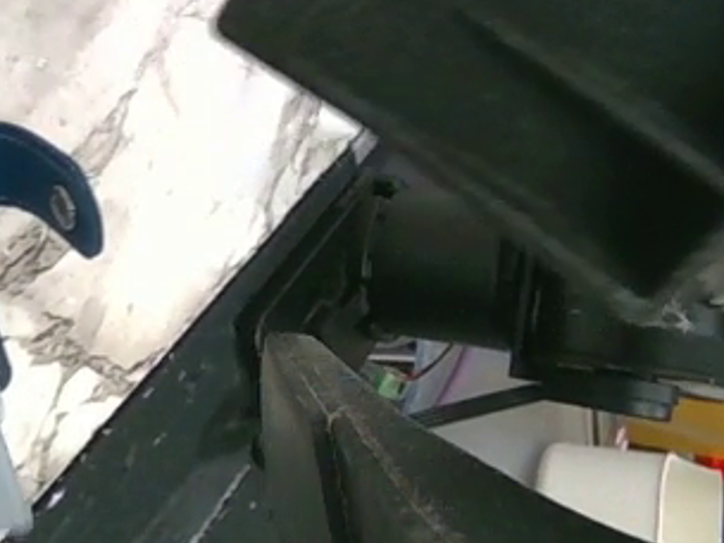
farther item, the spot at (194, 60) vs the spot at (241, 539) = the spot at (241, 539)
nearest to cam (the spot at (1, 370)|the spot at (417, 246)) = the spot at (1, 370)
nearer item, the spot at (503, 539) vs the spot at (96, 136) = the spot at (503, 539)
point-to-point distance the spot at (417, 246)–the spot at (382, 103) = 24.0cm
distance between the spot at (1, 370) and the spot at (503, 539) = 19.5cm
